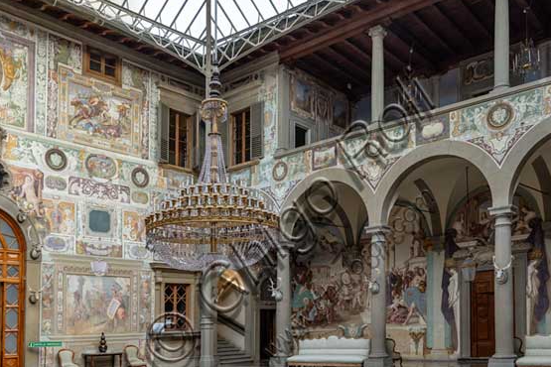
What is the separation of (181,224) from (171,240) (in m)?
0.66

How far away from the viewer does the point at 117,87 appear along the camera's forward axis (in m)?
17.7

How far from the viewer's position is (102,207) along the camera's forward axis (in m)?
16.8

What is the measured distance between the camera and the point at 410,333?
18.0 metres

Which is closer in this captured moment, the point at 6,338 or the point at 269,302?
the point at 6,338

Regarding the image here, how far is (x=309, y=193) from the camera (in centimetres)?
1719

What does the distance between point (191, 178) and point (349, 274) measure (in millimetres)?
5433

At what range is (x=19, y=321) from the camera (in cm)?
1509

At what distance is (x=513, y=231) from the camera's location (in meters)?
16.4

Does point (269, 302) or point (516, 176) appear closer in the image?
point (516, 176)

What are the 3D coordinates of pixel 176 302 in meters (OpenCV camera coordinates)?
(-2.74, 3.27, 18.36)

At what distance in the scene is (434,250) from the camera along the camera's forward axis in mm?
17908

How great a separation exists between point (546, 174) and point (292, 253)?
763 cm

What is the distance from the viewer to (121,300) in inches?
660

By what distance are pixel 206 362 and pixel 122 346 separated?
8.23 ft

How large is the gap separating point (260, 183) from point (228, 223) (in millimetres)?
6732

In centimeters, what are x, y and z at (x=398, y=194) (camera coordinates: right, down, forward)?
(313, 29, 1689)

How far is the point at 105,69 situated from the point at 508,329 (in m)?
11.7

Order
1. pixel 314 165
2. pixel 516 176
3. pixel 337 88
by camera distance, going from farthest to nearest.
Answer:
1. pixel 337 88
2. pixel 314 165
3. pixel 516 176

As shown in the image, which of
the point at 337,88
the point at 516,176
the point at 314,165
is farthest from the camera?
the point at 337,88

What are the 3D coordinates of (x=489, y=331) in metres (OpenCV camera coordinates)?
(5.53, 3.82, 16.94)

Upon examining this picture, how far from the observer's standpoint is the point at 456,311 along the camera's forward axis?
56.8 feet
